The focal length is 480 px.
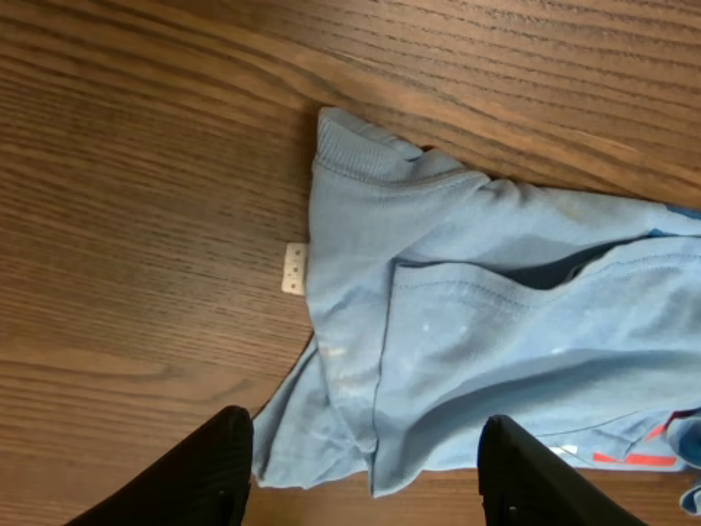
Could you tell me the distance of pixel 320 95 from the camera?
182 mm

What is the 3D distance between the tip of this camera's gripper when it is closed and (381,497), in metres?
0.24

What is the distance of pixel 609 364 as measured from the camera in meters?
0.23

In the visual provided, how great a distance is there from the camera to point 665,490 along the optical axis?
0.32 metres

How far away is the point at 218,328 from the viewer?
0.758ft

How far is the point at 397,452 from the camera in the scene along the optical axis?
26.1 centimetres

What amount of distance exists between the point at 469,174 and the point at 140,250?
0.14 meters

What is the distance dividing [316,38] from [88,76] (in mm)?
84

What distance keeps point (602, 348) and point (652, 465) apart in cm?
12.6

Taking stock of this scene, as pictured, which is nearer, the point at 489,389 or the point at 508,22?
the point at 508,22

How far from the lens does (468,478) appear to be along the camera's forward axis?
11.75 inches

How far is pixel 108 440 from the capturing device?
263mm

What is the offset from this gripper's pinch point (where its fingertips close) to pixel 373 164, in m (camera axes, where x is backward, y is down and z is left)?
(-0.096, -0.074, -0.006)

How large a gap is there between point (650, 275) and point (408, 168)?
5.01 inches

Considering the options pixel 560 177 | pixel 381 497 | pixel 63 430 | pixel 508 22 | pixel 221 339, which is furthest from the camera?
pixel 381 497

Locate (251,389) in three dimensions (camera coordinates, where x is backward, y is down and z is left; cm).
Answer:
(-25.1, 6.6, 5.2)

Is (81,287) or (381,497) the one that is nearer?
(81,287)

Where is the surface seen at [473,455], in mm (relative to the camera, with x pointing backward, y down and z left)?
(-268, 110, -71)

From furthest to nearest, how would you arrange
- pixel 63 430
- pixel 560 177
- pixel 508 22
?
pixel 63 430
pixel 560 177
pixel 508 22

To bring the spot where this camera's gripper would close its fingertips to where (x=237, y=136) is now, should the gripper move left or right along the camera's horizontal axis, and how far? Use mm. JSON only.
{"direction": "left", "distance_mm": 47}

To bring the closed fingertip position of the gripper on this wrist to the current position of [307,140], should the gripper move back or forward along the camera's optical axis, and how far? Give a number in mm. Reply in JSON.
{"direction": "forward", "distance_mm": 95}

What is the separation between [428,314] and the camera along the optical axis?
0.723 ft

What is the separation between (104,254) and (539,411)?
0.22 m

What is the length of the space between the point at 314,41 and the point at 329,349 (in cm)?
13.3

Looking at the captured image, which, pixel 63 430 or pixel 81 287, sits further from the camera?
pixel 63 430

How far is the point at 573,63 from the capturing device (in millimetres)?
181

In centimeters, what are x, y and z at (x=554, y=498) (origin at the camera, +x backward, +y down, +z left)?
(-6.0, 3.0, -2.6)
